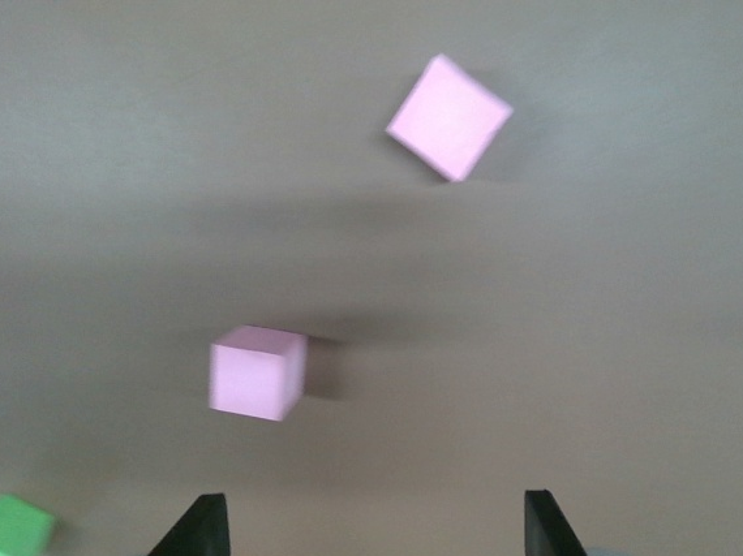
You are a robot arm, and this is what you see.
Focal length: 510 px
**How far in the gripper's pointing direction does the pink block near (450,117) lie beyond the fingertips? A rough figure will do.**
0.22 m

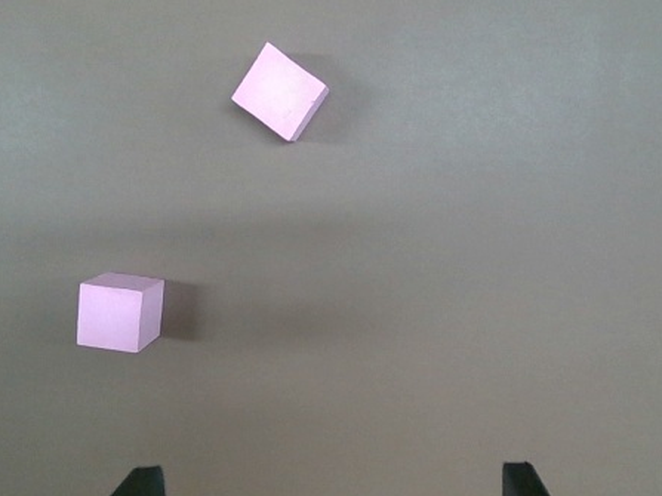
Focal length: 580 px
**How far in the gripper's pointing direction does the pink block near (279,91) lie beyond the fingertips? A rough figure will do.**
0.38 m

